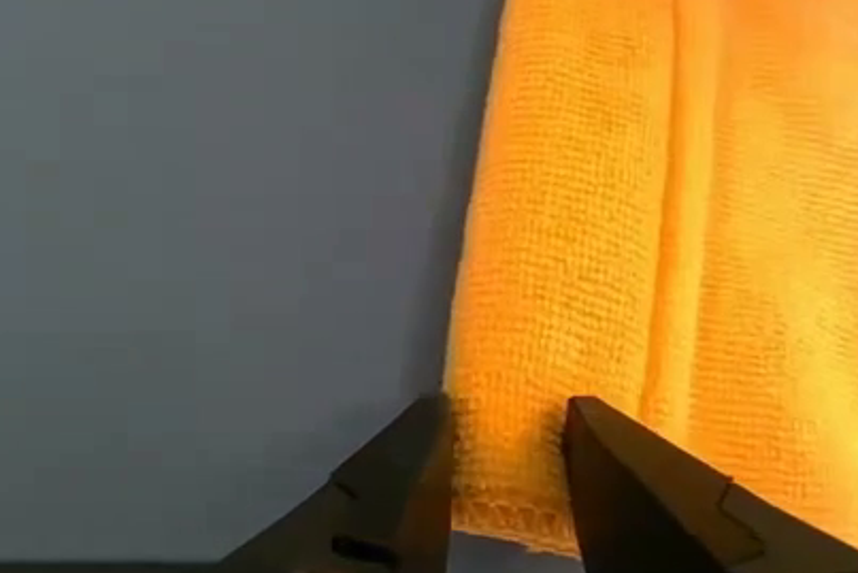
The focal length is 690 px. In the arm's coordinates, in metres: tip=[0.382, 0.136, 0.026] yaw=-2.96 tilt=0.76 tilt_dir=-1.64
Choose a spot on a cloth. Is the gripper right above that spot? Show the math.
Cloth: at (790, 250)
Going straight down, the gripper lands at: (503, 425)
Gap right in the picture ~ 0.062 m
Gap up in the picture ~ 0.038 m
Picture right, in the arm's axes = (cos(yaw), sin(yaw)) = (cos(-2.96), sin(-2.96)) = (-0.984, -0.181)
Picture up, in the arm's axes = (-sin(yaw), cos(yaw)) = (0.181, -0.984)
Move = gap right * picture right + gap up * picture up = 0.062 * (-0.984, -0.181) + 0.038 * (0.181, -0.984) = (-0.054, -0.049) m
Goal = tip + move = (0.382, 0.136) + (-0.054, -0.049) = (0.328, 0.087) m
Length of the move = sqrt((-0.054)**2 + (-0.049)**2) = 0.073 m
Lined up (within 0.02 m)? 0.073 >= 0.02, so no
